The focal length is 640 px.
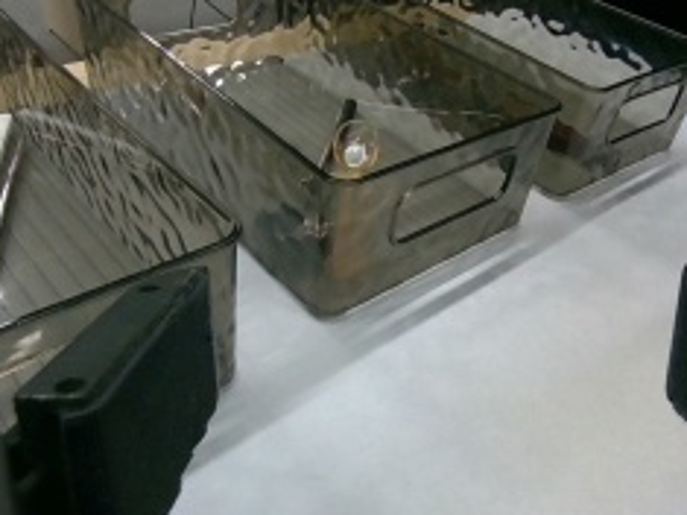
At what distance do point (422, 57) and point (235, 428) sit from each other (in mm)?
252

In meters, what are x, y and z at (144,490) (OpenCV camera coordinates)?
(-0.022, 0.027, 0.074)

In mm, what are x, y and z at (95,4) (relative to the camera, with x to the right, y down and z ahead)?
(-139, -142, 368)

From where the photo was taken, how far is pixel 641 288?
33.3 centimetres

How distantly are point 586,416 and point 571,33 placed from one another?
35.8 centimetres

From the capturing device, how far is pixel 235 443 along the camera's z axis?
0.241 metres

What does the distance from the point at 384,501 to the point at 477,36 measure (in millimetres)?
293

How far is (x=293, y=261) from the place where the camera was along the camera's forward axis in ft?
0.957

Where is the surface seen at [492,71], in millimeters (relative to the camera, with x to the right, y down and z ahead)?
(84, -104, 348)

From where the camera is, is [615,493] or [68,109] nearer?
[615,493]

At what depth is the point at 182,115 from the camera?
0.329 meters

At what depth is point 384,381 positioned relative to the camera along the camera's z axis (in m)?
0.270

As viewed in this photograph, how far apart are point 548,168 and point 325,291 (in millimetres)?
185

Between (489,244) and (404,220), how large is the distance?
4.9 cm

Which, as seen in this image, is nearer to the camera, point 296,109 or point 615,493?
point 615,493

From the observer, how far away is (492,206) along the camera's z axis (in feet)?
1.085

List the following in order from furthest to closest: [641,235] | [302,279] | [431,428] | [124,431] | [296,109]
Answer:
[296,109], [641,235], [302,279], [431,428], [124,431]

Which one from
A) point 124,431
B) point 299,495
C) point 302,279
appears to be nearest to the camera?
point 124,431

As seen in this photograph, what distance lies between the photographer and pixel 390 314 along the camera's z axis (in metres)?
0.301

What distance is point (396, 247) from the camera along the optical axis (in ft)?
0.955

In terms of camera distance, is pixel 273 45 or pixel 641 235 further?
pixel 273 45

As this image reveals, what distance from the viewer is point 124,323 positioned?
7.9 centimetres

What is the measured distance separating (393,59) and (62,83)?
7.85 inches
